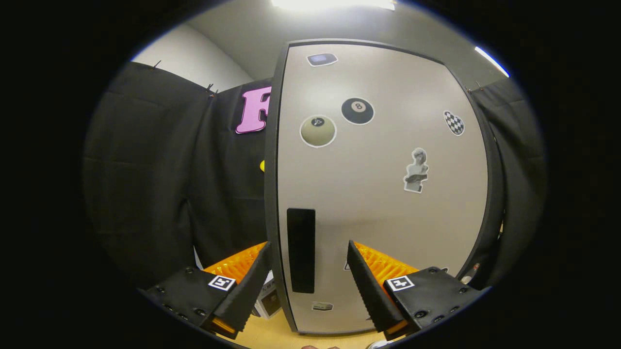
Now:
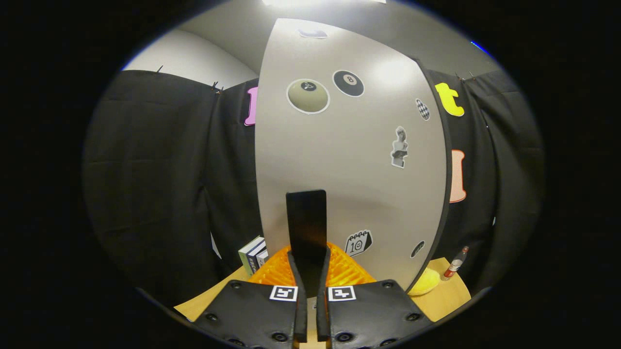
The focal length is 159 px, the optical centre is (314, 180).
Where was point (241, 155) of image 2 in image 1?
[229, 167]
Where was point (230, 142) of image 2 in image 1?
[218, 152]
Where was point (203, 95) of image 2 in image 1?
[196, 97]
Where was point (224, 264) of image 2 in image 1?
hidden
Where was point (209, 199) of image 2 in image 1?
[193, 212]
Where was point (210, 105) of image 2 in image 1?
[201, 109]
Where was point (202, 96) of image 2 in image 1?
[195, 98]
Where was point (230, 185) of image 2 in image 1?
[215, 198]
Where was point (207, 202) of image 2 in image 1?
[191, 214]
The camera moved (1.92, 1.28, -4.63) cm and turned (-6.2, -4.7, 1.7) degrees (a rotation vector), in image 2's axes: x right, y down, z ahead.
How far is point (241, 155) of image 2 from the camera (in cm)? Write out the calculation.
Match in image 1: (229, 167)
Lens distortion: too large to triangulate
Depth by eye ≈ 79.1 cm
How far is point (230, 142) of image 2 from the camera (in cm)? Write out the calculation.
Match in image 1: (218, 152)
Lens distortion: too large to triangulate
Depth by eye ≈ 79.1 cm
